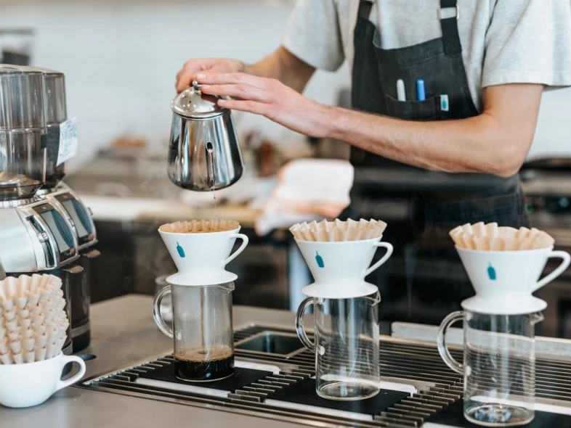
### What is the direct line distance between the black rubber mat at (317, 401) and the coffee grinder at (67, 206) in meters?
I get 0.54 metres.

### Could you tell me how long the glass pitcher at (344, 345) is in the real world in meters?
Looks like 0.12 metres.

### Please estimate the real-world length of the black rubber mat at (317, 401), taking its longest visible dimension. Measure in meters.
0.17 metres or so.

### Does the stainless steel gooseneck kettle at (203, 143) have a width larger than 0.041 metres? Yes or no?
yes

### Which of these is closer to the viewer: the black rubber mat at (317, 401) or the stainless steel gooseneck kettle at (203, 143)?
The black rubber mat is the nearer one.

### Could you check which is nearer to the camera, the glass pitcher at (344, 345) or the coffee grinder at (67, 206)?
That would be the glass pitcher.

